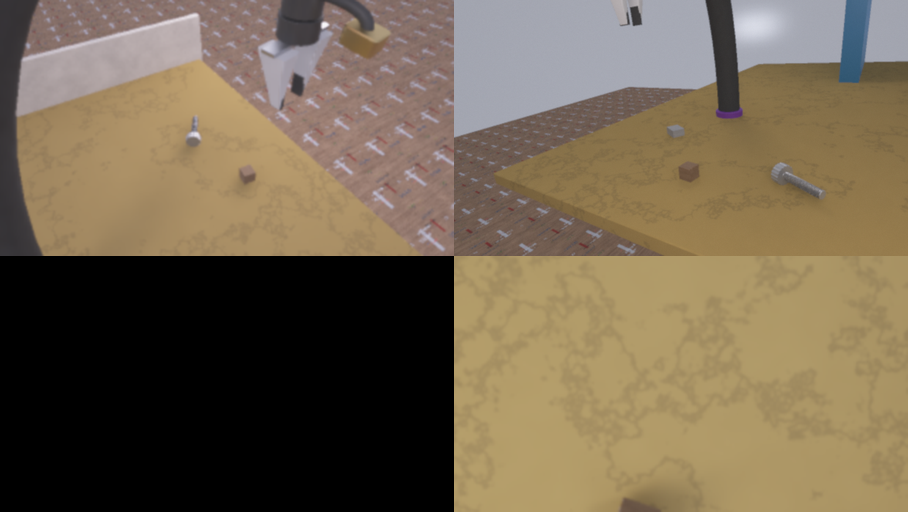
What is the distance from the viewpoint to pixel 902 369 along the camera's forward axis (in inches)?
16.55

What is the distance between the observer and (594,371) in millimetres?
423

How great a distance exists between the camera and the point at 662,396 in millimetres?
427

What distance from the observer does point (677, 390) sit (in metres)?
0.425

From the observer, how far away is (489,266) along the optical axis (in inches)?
16.09

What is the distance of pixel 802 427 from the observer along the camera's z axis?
16.94 inches

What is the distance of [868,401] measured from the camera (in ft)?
1.396
